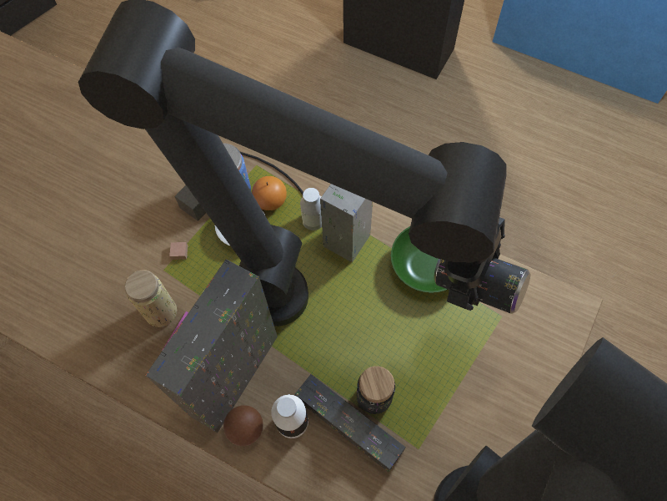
Q1. How far does the camera sit from the box @ 350,422? Tell me briefly.
A1. It's 1.10 m away.

Q2. I need to know which of pixel 181,8 and the jar @ 150,298 is farther from the camera. Tell me briefly.
A2. It would be pixel 181,8.

Q3. Pixel 208,159 is it farther from camera than pixel 298,306?
A3. Nope

Q4. Tell me which of pixel 188,183 and pixel 527,453 sits nearer to the lens. Tell me briefly.
A4. Pixel 527,453 is closer.

Q5. depth of pixel 159,294
Tell me briefly.
A5. Close to 1.11 m.

Q6. For this image, is pixel 496,3 less than 7 m away from the camera?
A6. Yep

